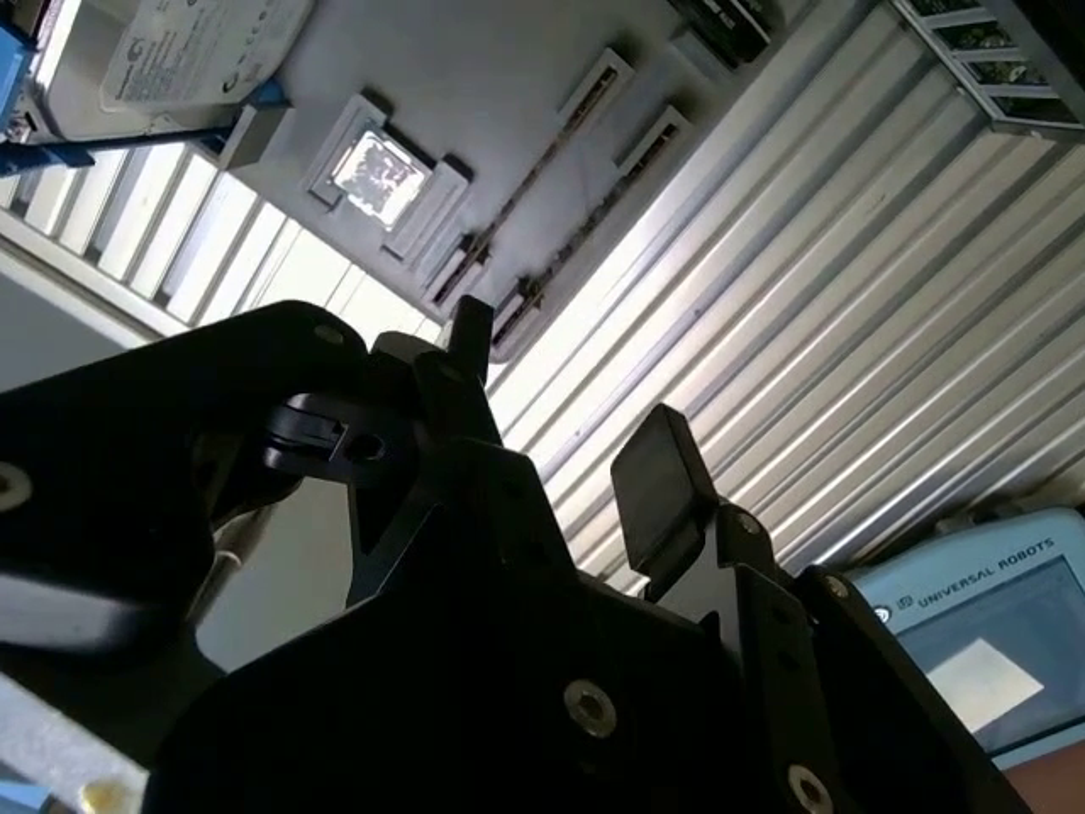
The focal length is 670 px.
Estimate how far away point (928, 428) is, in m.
0.391
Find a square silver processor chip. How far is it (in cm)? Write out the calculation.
Pixel: (378, 177)
Edge pixels: (348, 153), (411, 201)
Apparent size = √((411 - 348)² + (201 - 153)²) = 79 px
Real size ≈ 3.6 cm
Depth = focal length × real size / apparent size = 670 × 3.6 / 79 = 30.5 cm
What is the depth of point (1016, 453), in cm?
39.4
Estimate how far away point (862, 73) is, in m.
0.307
